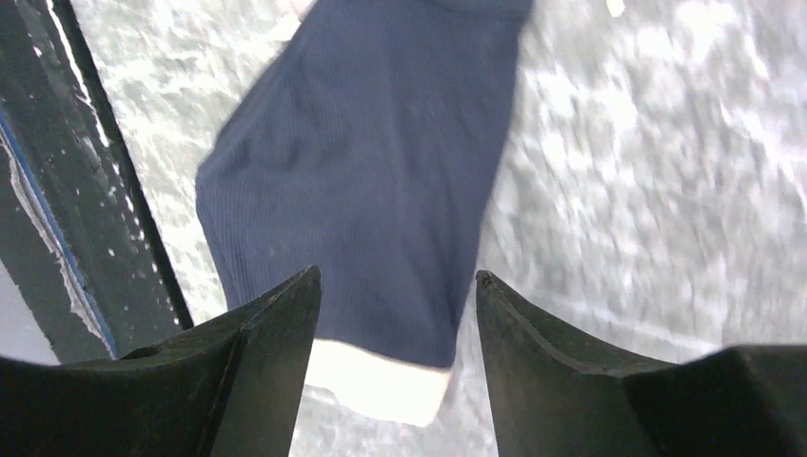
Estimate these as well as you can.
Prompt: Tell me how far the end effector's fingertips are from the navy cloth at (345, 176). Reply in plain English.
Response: Distance is 78 millimeters.

